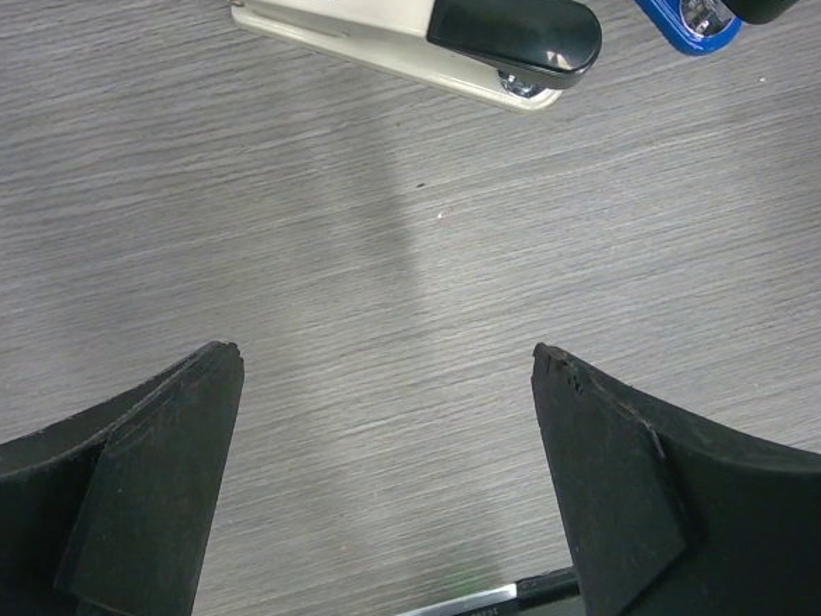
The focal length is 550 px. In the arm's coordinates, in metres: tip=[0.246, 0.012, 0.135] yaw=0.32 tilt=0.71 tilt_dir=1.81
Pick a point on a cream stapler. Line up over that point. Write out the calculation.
Cream stapler: pixel (496, 42)
Going straight down, the gripper lands at: (369, 280)
Offset right in the picture ≈ 0.046 m
Offset up in the picture ≈ 0.097 m
Picture right, in the arm's axes = (cos(yaw), sin(yaw)) = (cos(0.32), sin(0.32)) = (0.949, 0.315)
Picture up, in the arm's axes = (-sin(yaw), cos(yaw)) = (-0.315, 0.949)
Move = offset right × picture right + offset up × picture up = 0.046 × (0.949, 0.315) + 0.097 × (-0.315, 0.949) = (0.013, 0.107) m
Goal = tip + move = (0.246, 0.012) + (0.013, 0.107) = (0.259, 0.119) m
Length of the move = √(0.013² + 0.107²) = 0.108 m
Already lined up (within 0.02 m)? 0.108 ≥ 0.02, so no
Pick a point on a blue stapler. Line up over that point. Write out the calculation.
Blue stapler: pixel (707, 4)
Going straight down, the gripper lands at: (369, 280)
Offset right in the picture ≈ 0.152 m
Offset up in the picture ≈ 0.125 m
Picture right, in the arm's axes = (cos(yaw), sin(yaw)) = (cos(0.32), sin(0.32)) = (0.949, 0.315)
Picture up, in the arm's axes = (-sin(yaw), cos(yaw)) = (-0.315, 0.949)
Move = offset right × picture right + offset up × picture up = 0.152 × (0.949, 0.315) + 0.125 × (-0.315, 0.949) = (0.105, 0.167) m
Goal = tip + move = (0.246, 0.012) + (0.105, 0.167) = (0.351, 0.179) m
Length of the move = √(0.105² + 0.167²) = 0.197 m
Already lined up (within 0.02 m)? 0.197 ≥ 0.02, so no
